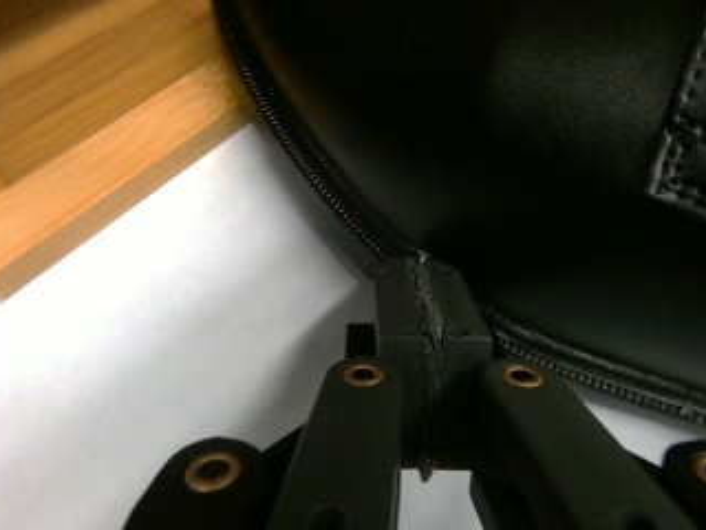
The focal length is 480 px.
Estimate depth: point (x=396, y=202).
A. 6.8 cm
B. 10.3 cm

B

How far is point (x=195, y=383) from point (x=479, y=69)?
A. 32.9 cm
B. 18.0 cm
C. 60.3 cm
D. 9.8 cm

D

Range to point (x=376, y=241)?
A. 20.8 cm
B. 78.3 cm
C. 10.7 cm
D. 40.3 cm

C

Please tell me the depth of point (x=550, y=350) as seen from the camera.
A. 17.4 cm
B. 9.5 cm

B

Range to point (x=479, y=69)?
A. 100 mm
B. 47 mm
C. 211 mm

A

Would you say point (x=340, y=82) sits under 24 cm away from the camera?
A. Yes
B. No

A

